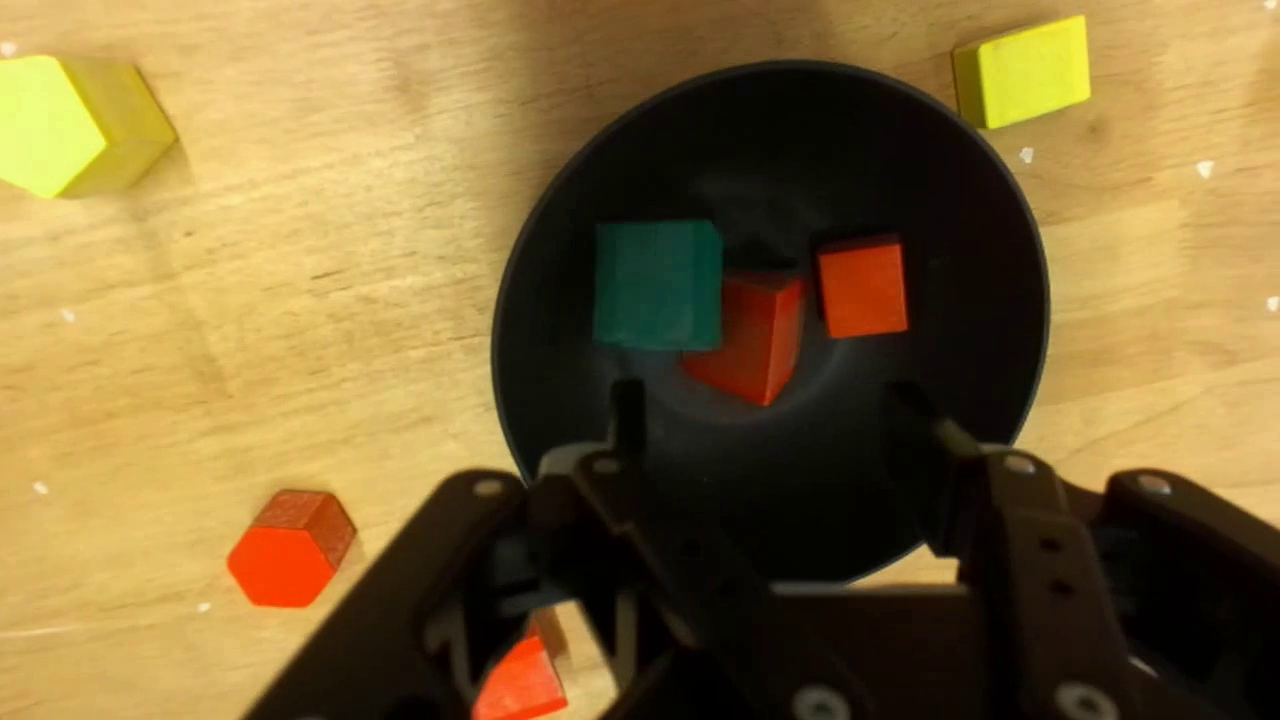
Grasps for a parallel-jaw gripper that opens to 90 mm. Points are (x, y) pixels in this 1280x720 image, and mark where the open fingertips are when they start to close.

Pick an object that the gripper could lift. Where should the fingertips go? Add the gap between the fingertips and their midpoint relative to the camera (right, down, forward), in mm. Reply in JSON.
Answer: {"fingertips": [[232, 500], [366, 569]], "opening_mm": 57, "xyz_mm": [-136, 68, 291]}

